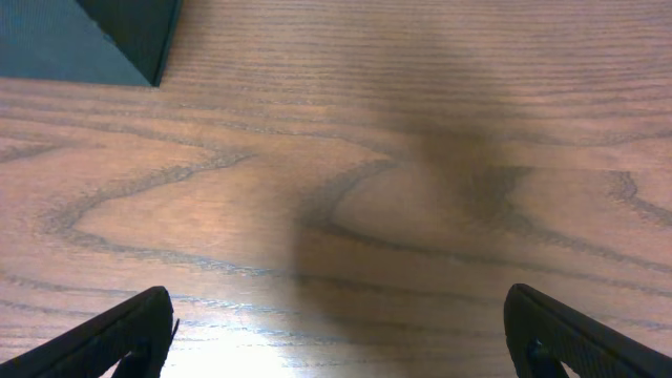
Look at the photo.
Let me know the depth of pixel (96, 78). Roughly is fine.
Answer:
20 cm
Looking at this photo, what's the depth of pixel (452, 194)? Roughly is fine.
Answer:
19 cm
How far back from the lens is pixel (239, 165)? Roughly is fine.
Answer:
19 cm
